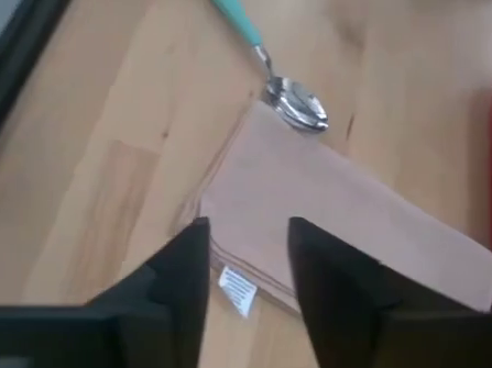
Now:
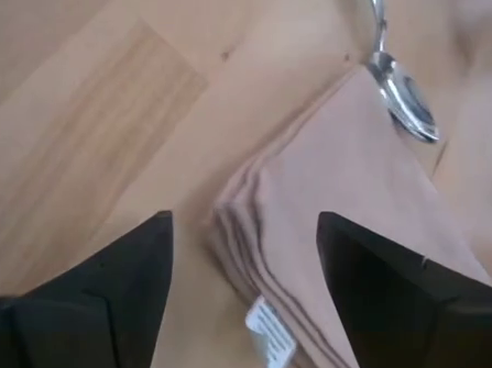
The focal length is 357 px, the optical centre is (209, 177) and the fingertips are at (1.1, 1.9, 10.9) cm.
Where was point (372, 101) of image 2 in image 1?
[272, 121]
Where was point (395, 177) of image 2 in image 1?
[309, 161]
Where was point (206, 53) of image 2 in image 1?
[153, 138]
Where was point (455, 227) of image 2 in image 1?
[373, 180]
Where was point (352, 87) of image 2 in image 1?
[253, 118]
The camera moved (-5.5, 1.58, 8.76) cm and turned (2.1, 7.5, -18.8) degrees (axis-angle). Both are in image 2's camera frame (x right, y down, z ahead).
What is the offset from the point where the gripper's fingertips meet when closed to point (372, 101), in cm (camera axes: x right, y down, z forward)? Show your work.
Same point in image 1: (272, 121)
Lens distortion: small
Corrected for the turn = (272, 121) rotated by (-2.1, -7.5, 18.8) degrees = (237, 150)
Parallax in x = 237 - 372 = -135 px
Pixels from centre = 237 - 209 = 28 px
Depth = (focal length * move right - pixels from centre * move ahead) / parallax = (357 * (-5.5) - 28 * 8.76) / (-135) = (-1963.5 - 245.28) / (-135) = -2208.78 / (-135) = 16.4 cm
Right of the camera = (x - centre x) * depth / focal length = (372 - 209) * 16.4 / 357 = 7.5 cm
Down from the camera = (y - centre y) * depth / focal length = (101 - 177) * 16.4 / 357 = -3.5 cm
From the fingertips = (right, down, depth) - fingertips = (7.5, -3.5, 16.4) - (1.1, 1.9, 10.9) = (6.4, -5.4, 5.5) cm
If I closed now, would that point be between the fingertips? no
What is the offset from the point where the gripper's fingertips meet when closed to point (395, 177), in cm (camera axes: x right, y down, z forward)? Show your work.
Same point in image 1: (309, 161)
Lens distortion: small
Corrected for the turn = (309, 161) rotated by (-2.1, -7.5, 18.8) degrees = (259, 199)
Parallax in x = 259 - 395 = -136 px
Pixels from centre = 259 - 209 = 50 px
Depth = (focal length * move right - pixels from centre * move ahead) / parallax = (357 * (-5.5) - 50 * 8.76) / (-136) = (-1963.5 - 438) / (-136) = -2401.5 / (-136) = 17.7 cm
Right of the camera = (x - centre x) * depth / focal length = (395 - 209) * 17.7 / 357 = 9.2 cm
Down from the camera = (y - centre y) * depth / focal length = (177 - 177) * 17.7 / 357 = 0.0 cm
From the fingertips = (right, down, depth) - fingertips = (9.2, 0.0, 17.7) - (1.1, 1.9, 10.9) = (8.1, -1.9, 6.8) cm
If I closed now, would that point be between the fingertips? no
